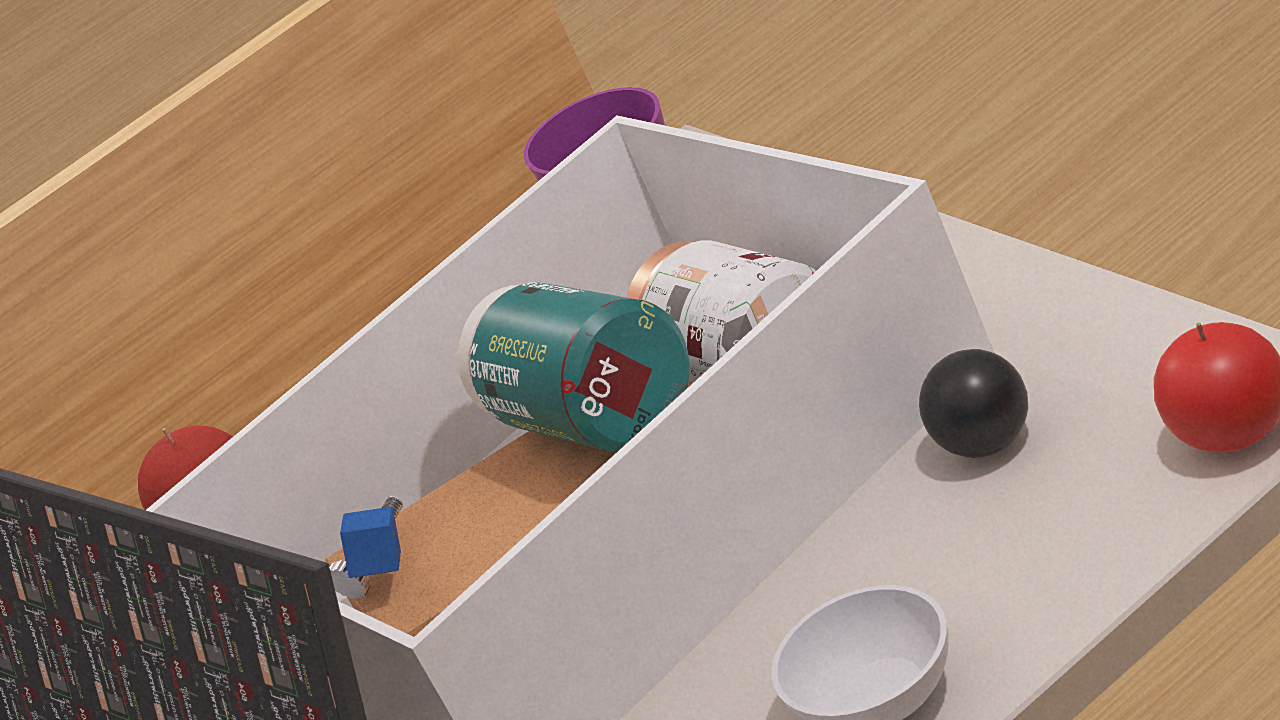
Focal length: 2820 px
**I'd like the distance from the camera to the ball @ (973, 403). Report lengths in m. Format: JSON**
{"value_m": 1.4}

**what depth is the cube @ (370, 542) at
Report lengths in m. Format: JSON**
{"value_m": 1.5}

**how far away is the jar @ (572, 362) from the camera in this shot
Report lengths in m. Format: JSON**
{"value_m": 1.5}

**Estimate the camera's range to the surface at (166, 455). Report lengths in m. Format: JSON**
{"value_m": 1.7}

